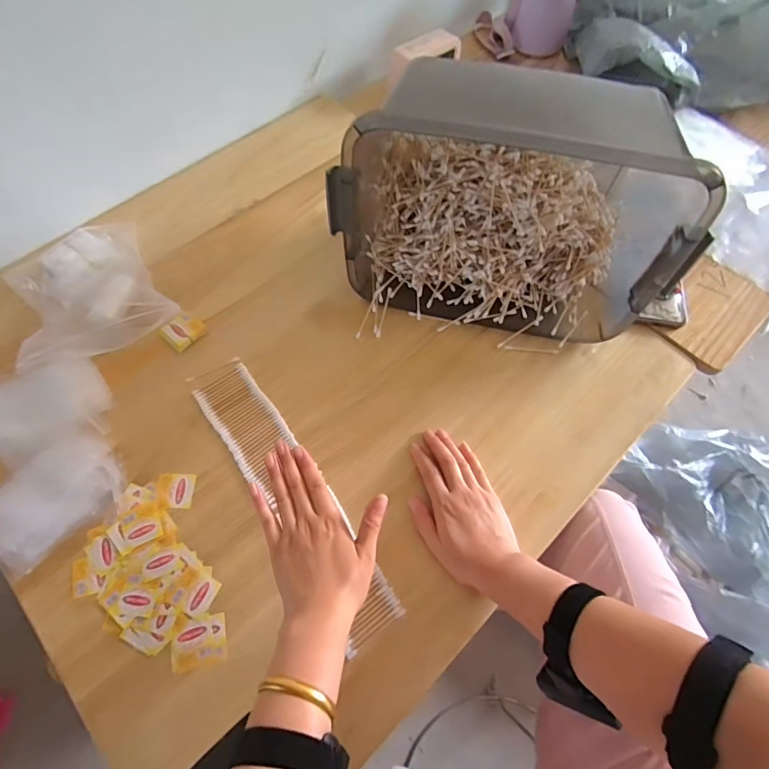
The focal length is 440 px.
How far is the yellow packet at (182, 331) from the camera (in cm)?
57.5
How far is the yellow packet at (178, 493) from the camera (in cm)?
49.9
